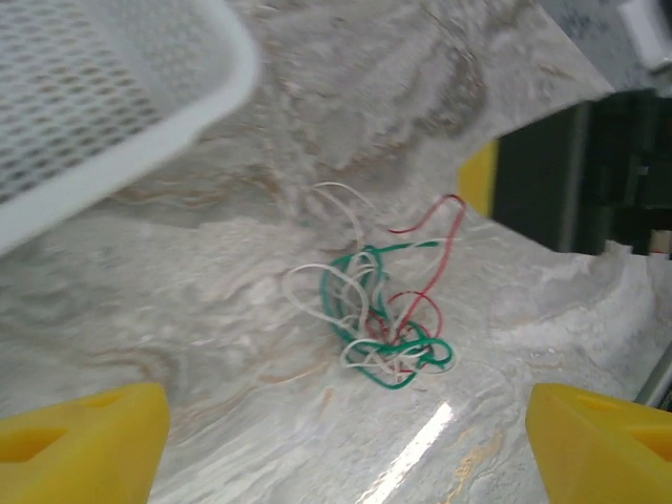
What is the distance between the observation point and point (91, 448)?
6.8cm

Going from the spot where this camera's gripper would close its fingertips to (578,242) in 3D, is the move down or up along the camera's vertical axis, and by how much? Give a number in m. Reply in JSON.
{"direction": "up", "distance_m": 0.039}

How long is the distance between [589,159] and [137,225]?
0.28 metres

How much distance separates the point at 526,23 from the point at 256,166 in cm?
35.0

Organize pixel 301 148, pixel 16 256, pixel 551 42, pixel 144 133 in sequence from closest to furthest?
pixel 144 133 < pixel 16 256 < pixel 301 148 < pixel 551 42

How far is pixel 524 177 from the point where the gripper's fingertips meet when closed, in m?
0.13

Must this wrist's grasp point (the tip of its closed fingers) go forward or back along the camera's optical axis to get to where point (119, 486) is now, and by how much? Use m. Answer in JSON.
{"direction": "back", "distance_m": 0.017}

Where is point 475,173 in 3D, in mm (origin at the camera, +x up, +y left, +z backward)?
(37, -63, -192)

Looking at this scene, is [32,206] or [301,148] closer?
[32,206]

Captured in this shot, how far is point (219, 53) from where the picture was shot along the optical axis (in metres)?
0.24

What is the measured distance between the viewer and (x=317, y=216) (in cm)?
32.8

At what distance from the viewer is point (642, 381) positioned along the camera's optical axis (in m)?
0.37

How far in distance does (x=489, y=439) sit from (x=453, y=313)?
10.1 cm

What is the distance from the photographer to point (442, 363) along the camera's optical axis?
316mm

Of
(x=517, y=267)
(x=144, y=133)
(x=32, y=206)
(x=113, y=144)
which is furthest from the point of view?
(x=517, y=267)

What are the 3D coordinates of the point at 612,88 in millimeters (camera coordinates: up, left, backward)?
(185, -306, -459)

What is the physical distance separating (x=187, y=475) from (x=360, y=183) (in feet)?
0.81

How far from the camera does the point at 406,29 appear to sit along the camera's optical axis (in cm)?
40.1

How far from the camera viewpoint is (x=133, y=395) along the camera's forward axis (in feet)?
0.27

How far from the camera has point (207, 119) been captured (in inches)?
8.41

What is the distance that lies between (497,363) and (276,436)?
185mm

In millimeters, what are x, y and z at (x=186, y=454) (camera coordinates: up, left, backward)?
(-130, 100, -264)

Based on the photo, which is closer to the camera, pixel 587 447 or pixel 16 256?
pixel 587 447

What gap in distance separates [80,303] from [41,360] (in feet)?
0.13

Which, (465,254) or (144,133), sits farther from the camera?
(465,254)

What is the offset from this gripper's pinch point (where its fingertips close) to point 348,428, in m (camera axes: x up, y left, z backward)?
(-0.091, -0.004, -0.201)

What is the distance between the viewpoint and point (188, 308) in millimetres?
286
